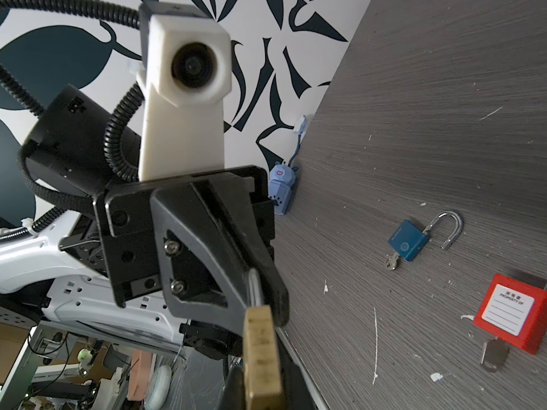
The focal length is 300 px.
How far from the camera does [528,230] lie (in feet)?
0.899

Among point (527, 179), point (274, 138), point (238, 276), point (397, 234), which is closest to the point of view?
point (238, 276)

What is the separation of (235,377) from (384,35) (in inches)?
26.87

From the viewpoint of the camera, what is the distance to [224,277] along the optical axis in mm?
114

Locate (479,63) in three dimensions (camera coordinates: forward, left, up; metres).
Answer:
(0.393, -0.260, 0.168)

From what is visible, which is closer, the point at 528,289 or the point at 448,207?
the point at 528,289

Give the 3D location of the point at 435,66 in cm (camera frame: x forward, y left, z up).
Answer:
(45.7, -23.9, 19.1)

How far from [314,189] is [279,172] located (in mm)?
92

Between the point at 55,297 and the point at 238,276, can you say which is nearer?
the point at 238,276

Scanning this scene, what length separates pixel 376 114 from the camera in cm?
53.0

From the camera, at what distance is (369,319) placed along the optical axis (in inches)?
14.71

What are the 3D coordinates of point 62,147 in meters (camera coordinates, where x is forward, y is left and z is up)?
(0.194, 0.137, 0.035)

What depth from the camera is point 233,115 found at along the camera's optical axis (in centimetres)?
74.6

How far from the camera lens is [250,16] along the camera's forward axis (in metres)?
0.709

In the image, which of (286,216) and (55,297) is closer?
(55,297)

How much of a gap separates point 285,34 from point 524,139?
591 millimetres

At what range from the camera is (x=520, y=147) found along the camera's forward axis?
0.310 metres

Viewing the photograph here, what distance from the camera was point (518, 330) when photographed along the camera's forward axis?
0.234 m

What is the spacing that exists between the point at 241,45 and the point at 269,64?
80 millimetres

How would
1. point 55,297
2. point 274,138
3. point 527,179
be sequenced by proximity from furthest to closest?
point 274,138 → point 55,297 → point 527,179

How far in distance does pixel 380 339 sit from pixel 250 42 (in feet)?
2.139

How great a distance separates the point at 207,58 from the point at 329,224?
0.410 meters

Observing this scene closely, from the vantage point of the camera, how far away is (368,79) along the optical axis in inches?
23.65
